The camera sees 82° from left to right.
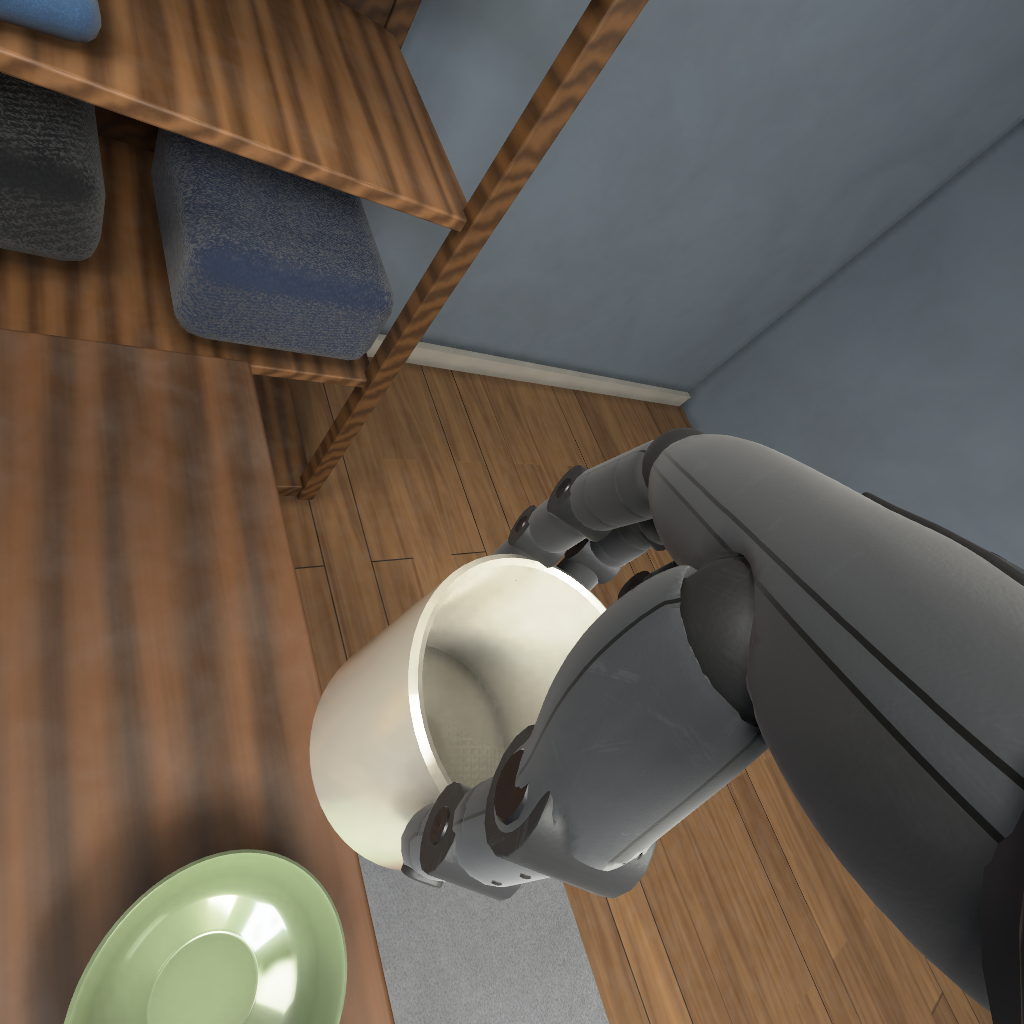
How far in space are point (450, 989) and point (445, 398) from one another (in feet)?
5.356

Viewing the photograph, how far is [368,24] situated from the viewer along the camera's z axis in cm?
110.0

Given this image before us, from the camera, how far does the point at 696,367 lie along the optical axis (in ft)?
9.520

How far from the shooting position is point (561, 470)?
2260mm

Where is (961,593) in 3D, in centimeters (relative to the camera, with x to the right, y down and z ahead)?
(4.7, 0.9, 6.2)

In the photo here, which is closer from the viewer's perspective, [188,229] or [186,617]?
[186,617]

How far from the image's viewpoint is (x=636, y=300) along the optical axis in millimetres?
2252

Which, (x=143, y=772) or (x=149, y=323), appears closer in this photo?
(x=143, y=772)

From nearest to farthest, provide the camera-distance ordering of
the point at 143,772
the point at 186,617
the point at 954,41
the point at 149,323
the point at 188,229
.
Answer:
the point at 143,772, the point at 186,617, the point at 188,229, the point at 149,323, the point at 954,41

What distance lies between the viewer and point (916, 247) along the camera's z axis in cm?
231.9

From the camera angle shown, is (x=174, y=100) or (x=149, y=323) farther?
(x=149, y=323)

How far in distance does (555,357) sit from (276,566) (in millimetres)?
2050

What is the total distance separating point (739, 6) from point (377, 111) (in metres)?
1.011

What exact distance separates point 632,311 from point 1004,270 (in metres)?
1.318

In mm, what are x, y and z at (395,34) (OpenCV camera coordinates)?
(-227, -930, 1145)

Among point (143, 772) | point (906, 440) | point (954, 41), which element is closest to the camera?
point (143, 772)

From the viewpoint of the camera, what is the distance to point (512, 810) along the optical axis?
3.88 inches

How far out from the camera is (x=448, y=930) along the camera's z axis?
3.996 ft

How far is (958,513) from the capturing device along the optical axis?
2.238 meters

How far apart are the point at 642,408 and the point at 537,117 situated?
2.151 meters

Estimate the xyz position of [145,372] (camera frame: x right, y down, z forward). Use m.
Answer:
(-0.336, -0.128, 0.538)

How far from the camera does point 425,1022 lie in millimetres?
1117

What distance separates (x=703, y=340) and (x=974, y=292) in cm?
98.3
